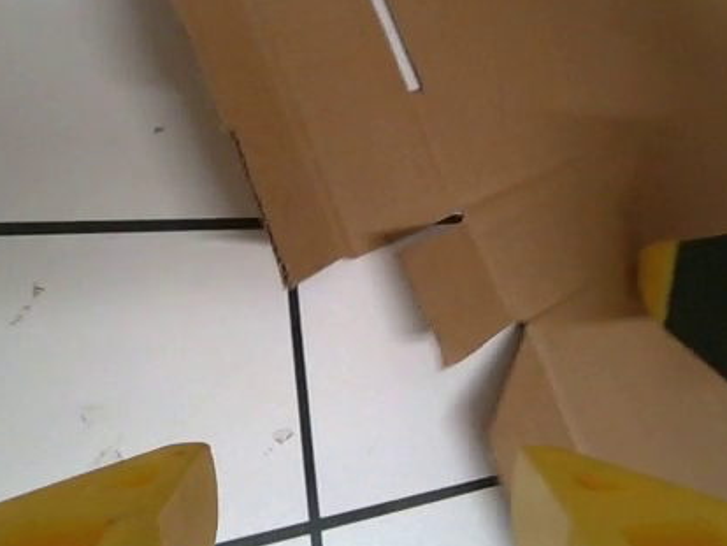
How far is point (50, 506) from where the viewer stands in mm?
74

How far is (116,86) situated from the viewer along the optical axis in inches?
8.48

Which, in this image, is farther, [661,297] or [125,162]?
[661,297]

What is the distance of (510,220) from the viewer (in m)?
0.286

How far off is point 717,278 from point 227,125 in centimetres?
18.5

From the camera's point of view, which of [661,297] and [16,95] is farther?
[661,297]

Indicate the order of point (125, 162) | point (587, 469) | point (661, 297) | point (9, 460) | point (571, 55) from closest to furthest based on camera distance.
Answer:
point (587, 469) → point (9, 460) → point (125, 162) → point (661, 297) → point (571, 55)

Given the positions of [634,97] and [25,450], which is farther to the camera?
[634,97]

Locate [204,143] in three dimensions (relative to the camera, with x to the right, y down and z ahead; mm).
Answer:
(-53, -43, 227)

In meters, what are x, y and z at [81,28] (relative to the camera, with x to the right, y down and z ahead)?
(-0.089, -0.077, 0.212)

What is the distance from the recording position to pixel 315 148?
247 millimetres

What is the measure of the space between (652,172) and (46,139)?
0.880 feet

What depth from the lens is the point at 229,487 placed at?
8.58 inches

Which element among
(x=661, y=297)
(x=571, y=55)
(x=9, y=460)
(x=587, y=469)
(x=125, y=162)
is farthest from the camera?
(x=571, y=55)

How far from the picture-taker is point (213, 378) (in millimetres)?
220

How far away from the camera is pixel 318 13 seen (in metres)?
0.255

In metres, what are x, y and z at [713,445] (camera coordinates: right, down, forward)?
(0.161, 0.079, 0.326)

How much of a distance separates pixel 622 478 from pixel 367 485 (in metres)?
0.169

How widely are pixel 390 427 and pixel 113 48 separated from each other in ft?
0.517

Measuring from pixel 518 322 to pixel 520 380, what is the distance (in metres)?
0.023

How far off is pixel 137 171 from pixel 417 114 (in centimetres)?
11.2

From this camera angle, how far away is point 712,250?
257mm

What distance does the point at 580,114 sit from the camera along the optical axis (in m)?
0.315
